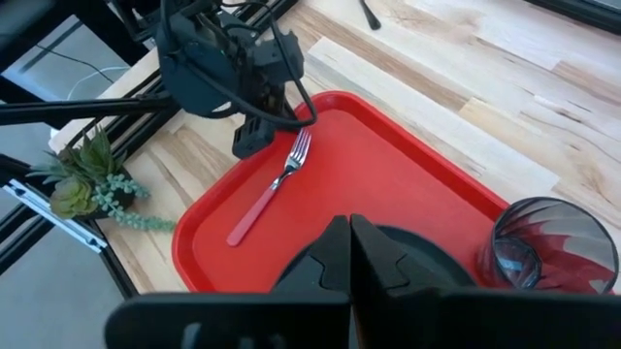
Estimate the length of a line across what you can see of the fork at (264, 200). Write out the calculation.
Actual size ≈ 19.6 cm
Opposite edges: (234, 246), (309, 135)
Apparent size = sqrt((309 - 234)^2 + (246 - 135)^2) = 134 px
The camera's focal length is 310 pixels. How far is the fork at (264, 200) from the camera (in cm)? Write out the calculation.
Distance = focal length * actual size / apparent size = 310 * 19.6 / 134 = 45.3 cm
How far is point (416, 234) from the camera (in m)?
0.362
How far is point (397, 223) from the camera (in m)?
0.404
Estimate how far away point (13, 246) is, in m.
0.523
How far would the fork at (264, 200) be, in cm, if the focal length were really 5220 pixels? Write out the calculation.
Distance = focal length * actual size / apparent size = 5220 * 19.6 / 134 = 763.5 cm
